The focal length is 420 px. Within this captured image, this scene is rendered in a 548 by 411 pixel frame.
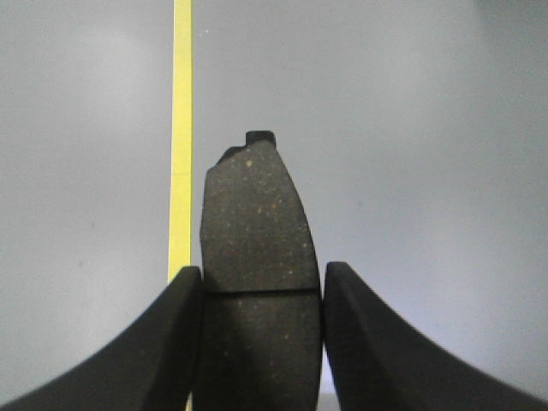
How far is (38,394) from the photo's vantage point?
0.06 metres

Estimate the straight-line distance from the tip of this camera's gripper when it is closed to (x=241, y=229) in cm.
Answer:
2.0

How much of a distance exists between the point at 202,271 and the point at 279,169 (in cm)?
4.0

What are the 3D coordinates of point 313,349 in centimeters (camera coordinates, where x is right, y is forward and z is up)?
(1.3, 11.3, -4.3)

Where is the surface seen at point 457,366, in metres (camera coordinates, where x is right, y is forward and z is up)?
(0.032, 0.072, -0.030)

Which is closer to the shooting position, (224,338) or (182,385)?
(182,385)

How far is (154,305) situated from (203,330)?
0.03 m

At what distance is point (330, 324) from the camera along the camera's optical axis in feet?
0.36

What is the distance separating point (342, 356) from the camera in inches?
3.97

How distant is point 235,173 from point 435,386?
0.274 ft

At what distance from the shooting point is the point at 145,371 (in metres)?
0.07

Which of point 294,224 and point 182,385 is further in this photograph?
point 294,224

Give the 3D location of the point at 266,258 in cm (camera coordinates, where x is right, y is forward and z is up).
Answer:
(0.1, 12.1, -2.0)

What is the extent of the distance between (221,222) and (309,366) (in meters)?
0.05

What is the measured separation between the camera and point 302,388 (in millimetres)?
111

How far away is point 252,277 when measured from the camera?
120 millimetres

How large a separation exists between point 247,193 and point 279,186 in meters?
0.01

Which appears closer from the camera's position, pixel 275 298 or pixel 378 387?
pixel 378 387

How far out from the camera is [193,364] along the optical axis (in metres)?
0.10

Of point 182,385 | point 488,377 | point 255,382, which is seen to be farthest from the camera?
point 255,382

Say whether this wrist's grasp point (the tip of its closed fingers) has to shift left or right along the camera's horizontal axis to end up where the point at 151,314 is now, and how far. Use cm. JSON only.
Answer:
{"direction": "left", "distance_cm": 2.4}

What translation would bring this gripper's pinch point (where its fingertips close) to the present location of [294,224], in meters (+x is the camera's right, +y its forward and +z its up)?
(0.009, 0.004, 0.020)

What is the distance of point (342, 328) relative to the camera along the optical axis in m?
0.10

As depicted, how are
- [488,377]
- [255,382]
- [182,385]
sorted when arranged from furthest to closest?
1. [255,382]
2. [182,385]
3. [488,377]

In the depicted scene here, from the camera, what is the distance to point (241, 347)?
0.12 metres
